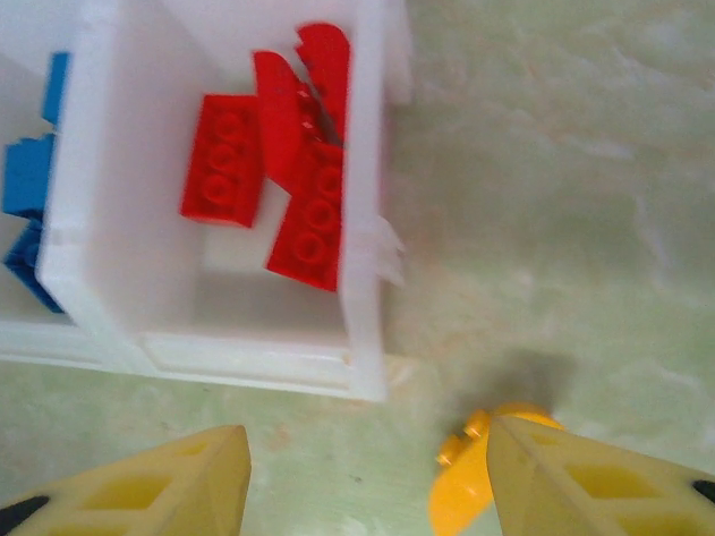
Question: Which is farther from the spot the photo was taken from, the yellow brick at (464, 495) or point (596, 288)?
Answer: point (596, 288)

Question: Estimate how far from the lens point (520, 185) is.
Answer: 20.6 centimeters

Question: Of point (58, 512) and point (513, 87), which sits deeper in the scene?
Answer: point (513, 87)

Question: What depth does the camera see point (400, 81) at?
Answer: 20.5 centimeters

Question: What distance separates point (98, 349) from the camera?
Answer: 19.8 centimeters

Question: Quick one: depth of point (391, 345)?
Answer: 21.0 centimeters

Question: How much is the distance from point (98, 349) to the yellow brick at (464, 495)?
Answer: 16.8 centimeters

